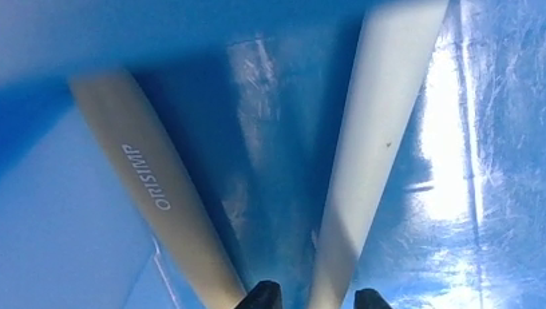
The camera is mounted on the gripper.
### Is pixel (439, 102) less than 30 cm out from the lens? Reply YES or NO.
YES

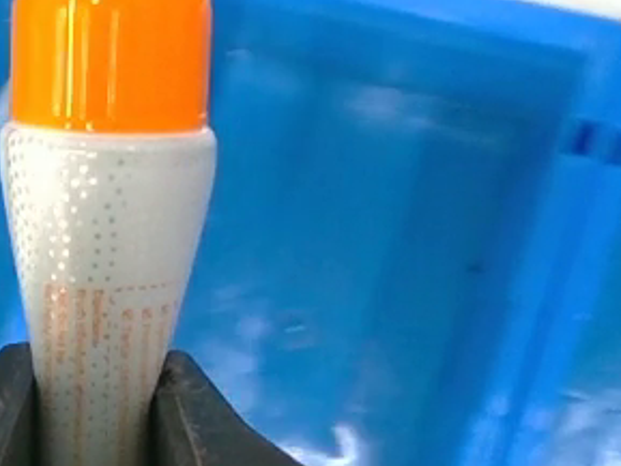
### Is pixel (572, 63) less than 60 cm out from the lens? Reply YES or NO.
YES

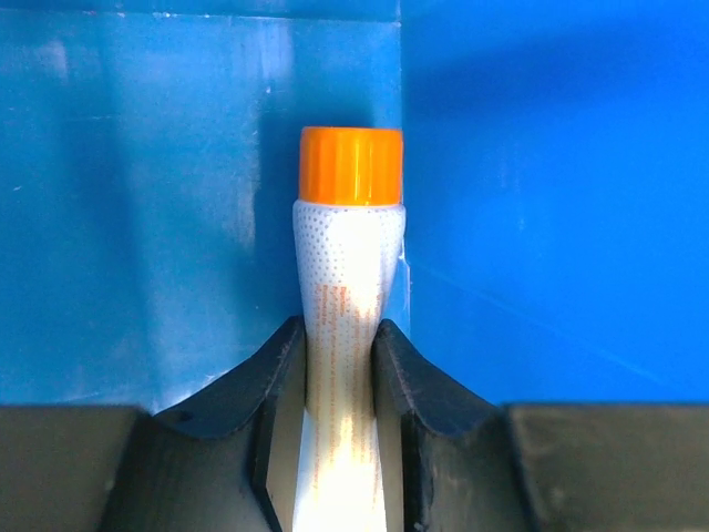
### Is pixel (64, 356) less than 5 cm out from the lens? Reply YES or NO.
NO

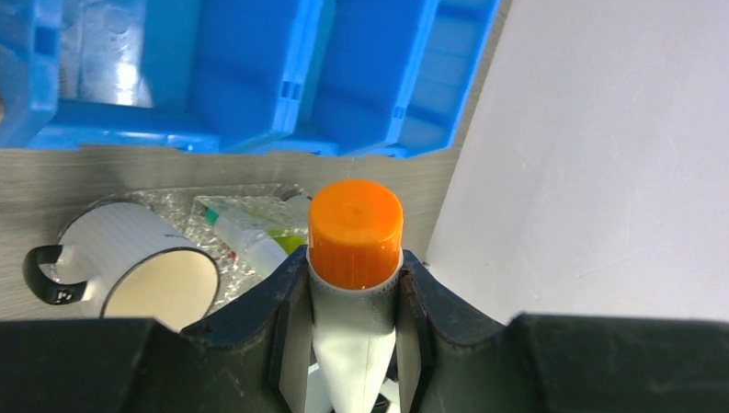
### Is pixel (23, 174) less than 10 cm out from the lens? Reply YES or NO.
NO

